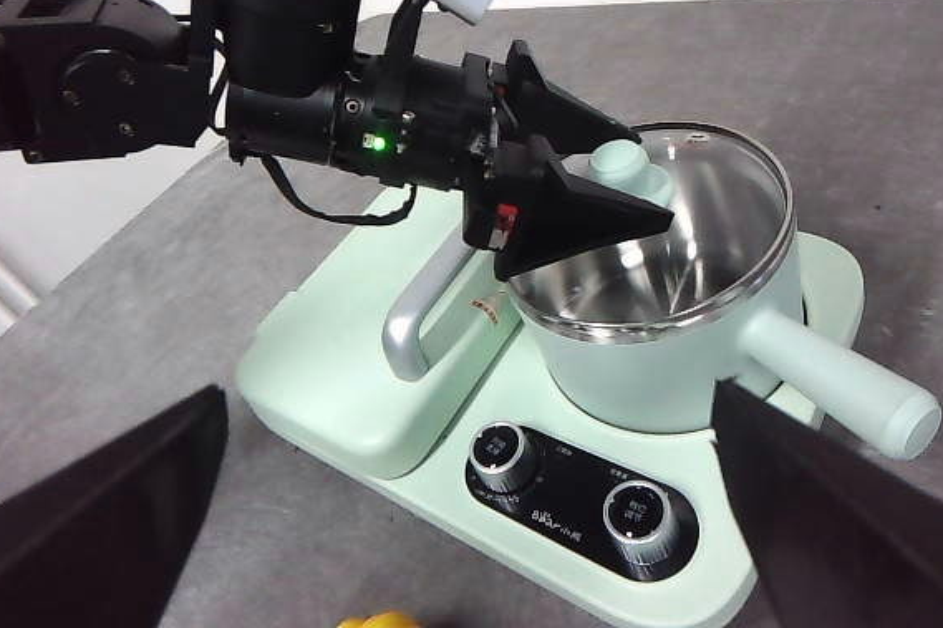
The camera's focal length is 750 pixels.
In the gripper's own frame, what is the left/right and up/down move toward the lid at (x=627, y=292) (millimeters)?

90 millimeters right, then 117 millimeters down

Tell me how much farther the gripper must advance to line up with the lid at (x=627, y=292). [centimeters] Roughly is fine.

28 centimeters

